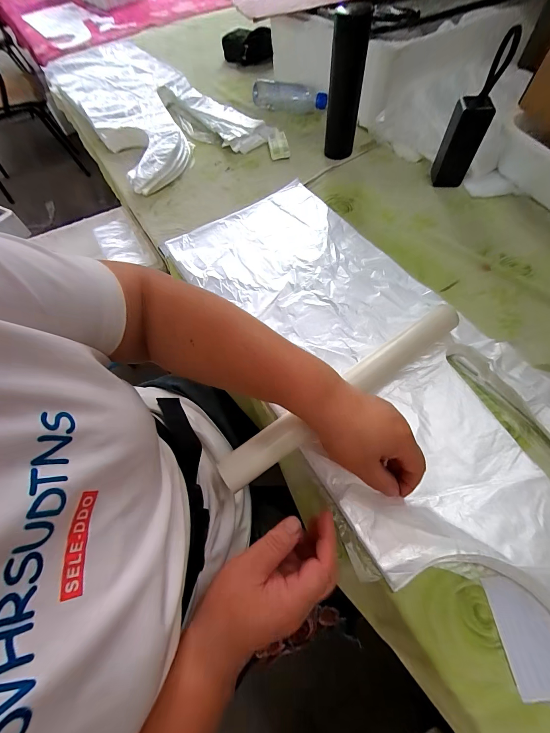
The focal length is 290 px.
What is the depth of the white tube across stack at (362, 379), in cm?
36.9
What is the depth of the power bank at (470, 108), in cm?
51.5
